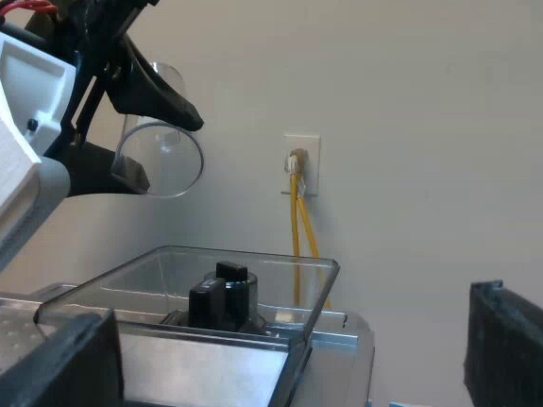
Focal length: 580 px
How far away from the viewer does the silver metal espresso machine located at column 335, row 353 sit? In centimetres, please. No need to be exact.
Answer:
40 centimetres or so.
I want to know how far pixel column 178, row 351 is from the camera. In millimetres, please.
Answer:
It's about 266 millimetres away.
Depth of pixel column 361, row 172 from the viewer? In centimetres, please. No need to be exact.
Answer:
About 114 centimetres from the camera.
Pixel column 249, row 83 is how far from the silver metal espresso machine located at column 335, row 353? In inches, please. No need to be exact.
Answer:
33 inches or so.
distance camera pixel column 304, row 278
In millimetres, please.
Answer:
That's 401 millimetres.
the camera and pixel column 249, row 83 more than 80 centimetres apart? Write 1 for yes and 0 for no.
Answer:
1
